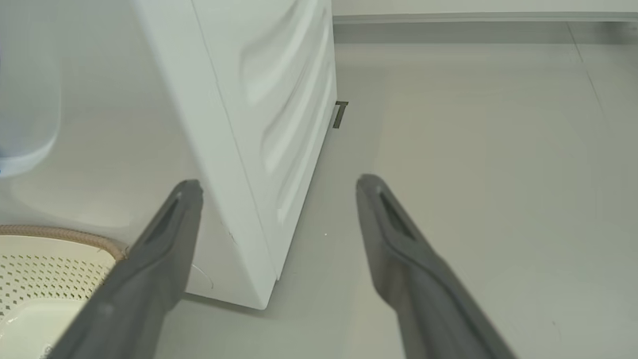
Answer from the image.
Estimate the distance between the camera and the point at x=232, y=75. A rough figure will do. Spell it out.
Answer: Twelve inches
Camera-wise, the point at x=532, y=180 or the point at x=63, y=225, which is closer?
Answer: The point at x=63, y=225
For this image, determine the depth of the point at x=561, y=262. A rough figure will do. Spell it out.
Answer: Twenty-one inches
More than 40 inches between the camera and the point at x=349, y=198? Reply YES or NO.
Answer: NO
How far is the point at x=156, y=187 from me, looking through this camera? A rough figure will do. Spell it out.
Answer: Thirteen inches
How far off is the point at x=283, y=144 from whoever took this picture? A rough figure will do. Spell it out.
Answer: Eighteen inches
